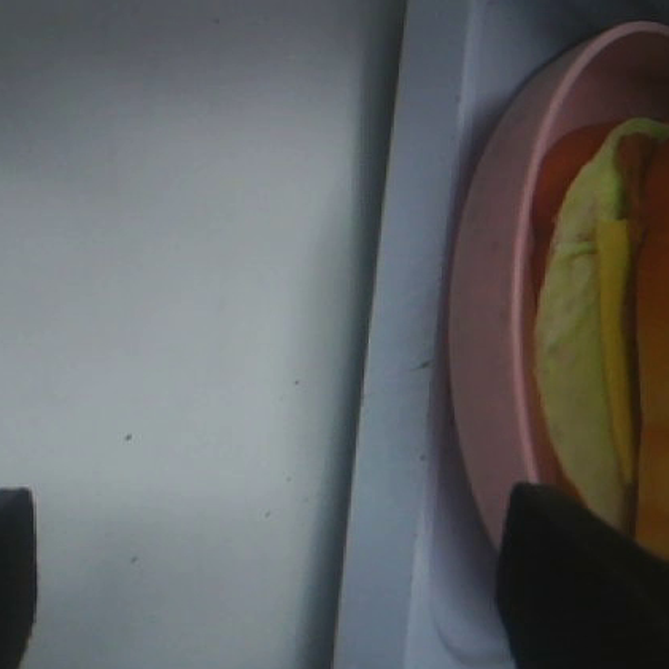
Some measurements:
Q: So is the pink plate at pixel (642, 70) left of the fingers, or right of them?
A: right
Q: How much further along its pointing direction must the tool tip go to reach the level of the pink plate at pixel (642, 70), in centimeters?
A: approximately 19.7cm
